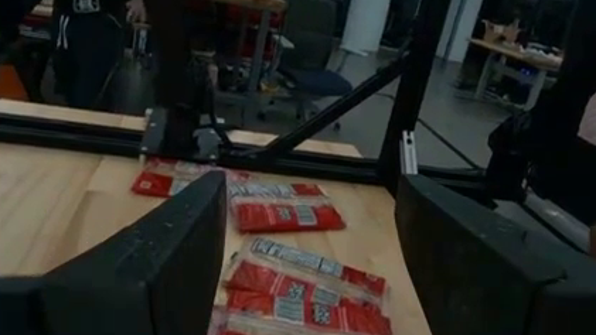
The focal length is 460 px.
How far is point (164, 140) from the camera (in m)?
0.723
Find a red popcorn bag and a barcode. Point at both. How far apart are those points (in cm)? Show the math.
Red popcorn bag: at (350, 318), depth ~ 43.3 cm
Barcode: at (288, 307), depth ~ 42.8 cm
Gap in the image plane ~ 6.0 cm
Depth gap = 43.3 - 42.8 = 0.5 cm
Total distance = sqrt(gap in the image plane**2 + depth gap**2) = sqrt(6.0**2 + 0.5**2) = 6.0 cm
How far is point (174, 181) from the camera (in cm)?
64.4
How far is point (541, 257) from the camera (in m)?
0.065
